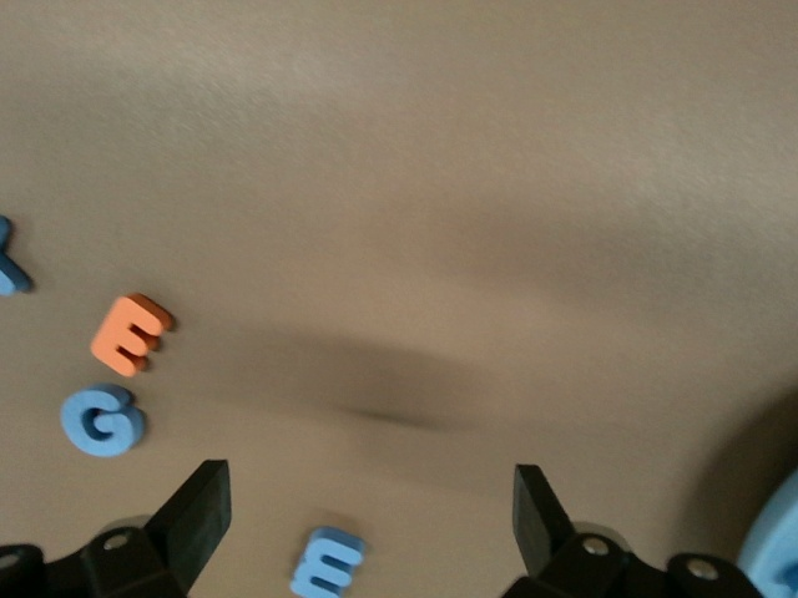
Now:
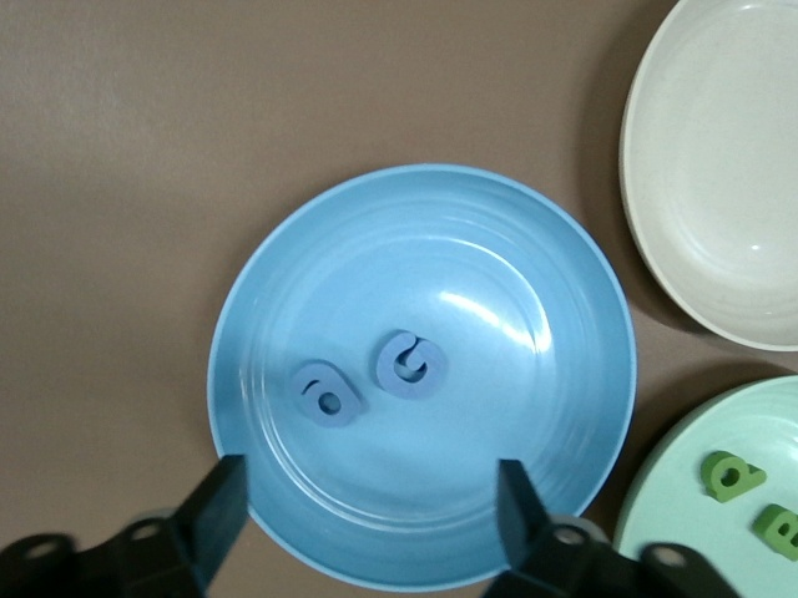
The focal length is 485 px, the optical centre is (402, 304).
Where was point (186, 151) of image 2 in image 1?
[659, 358]
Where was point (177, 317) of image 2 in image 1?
[648, 521]
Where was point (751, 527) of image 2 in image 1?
out of view
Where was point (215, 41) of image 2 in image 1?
[694, 228]
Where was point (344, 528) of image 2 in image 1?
out of view
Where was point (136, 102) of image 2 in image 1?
[602, 315]
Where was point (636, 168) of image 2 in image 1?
out of view
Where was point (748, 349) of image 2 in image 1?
out of view
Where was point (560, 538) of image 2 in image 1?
on the gripper
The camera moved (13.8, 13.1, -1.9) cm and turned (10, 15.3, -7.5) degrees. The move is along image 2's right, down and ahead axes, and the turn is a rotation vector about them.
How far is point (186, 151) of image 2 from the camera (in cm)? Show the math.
Match in image 1: (659, 358)
Lens distortion: small
Corrected for the turn = (659, 358) rotated by (-10, -15.3, 7.5) degrees = (503, 461)
Disparity in x = 503 - 186 = 317 px
Pixels from centre = 503 - 402 = 101 px
Depth = (focal length · move right - pixels from centre · move ahead) / disparity = (485 · 13.8 - 101 · (-1.9)) / 317 = (6693 - (-191.9)) / 317 = 6884.9 / 317 = 21.7 cm
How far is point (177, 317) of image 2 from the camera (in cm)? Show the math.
Match in image 1: (648, 521)
Lens distortion: small
Corrected for the turn = (648, 521) rotated by (-10, -15.3, 7.5) degrees = (483, 630)
Disparity in y = 630 - 317 = 313 px
Pixels from centre = 630 - 304 = 326 px
Depth = (focal length · move down - pixels from centre · move ahead) / disparity = (485 · 13.1 - 326 · (-1.9)) / 313 = (6353.5 - (-619.4)) / 313 = 6972.9 / 313 = 22.3 cm
